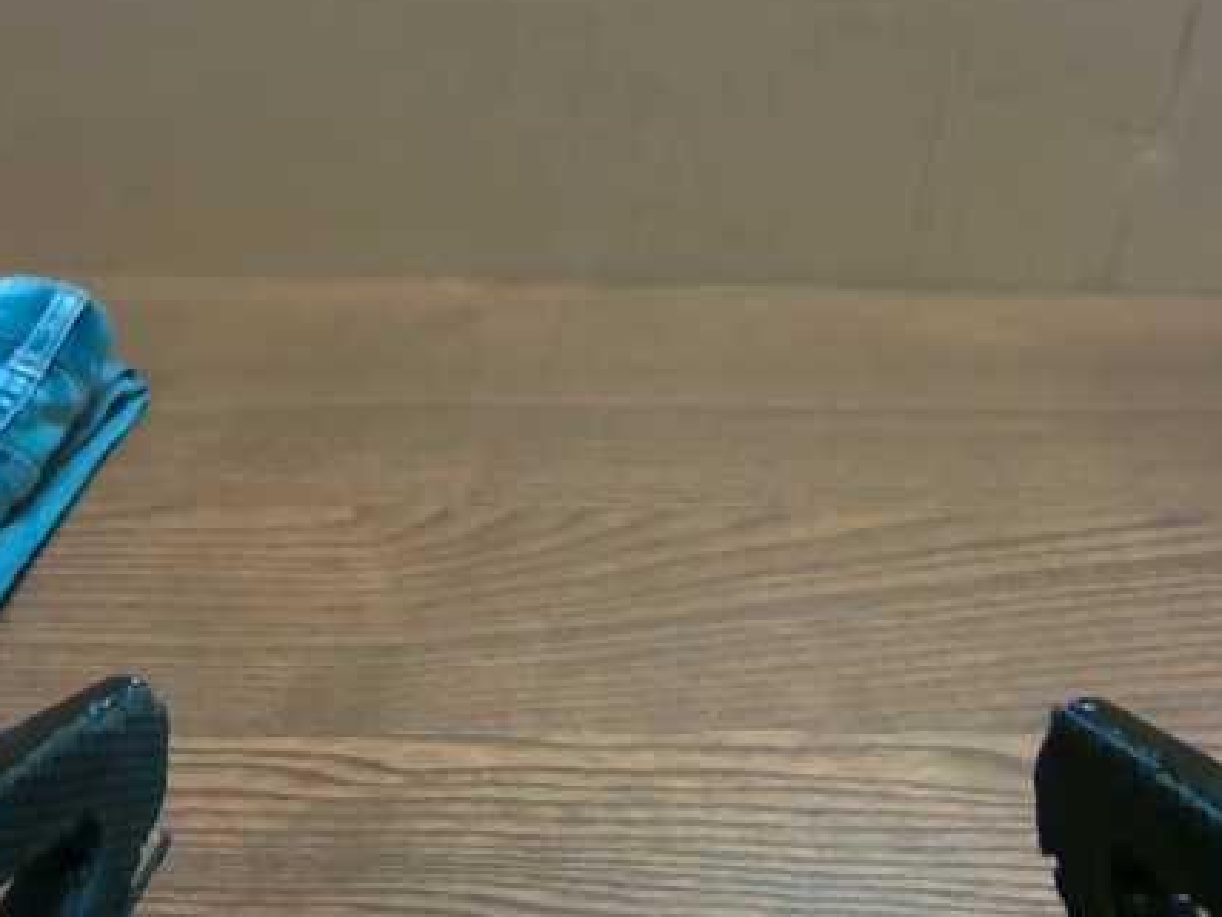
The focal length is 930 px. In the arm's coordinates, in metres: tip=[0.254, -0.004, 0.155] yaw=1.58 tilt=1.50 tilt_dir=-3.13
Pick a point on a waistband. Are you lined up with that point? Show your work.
Waistband: at (27, 312)
Going straight down, the gripper lands: below the image
Offset right in the image: about -0.240 m
Offset up in the image: about 0.285 m
Image right, in the arm's axes = (cos(yaw), sin(yaw)) = (cos(1.58), sin(1.58)) = (-0.009, 1.000)
Image up, in the arm's axes = (-sin(yaw), cos(yaw)) = (-1.000, -0.009)
Move = offset right * image right + offset up * image up = -0.240 * (-0.009, 1.000) + 0.285 * (-1.000, -0.009) = (-0.283, -0.243) m
New position = tip + move = (0.254, -0.004) + (-0.283, -0.243) = (-0.029, -0.247) m
Distance to move = sqrt((-0.283)^2 + (-0.243)^2) = 0.373 m
Lined up (within 0.02 m)? 0.373 >= 0.02, so no
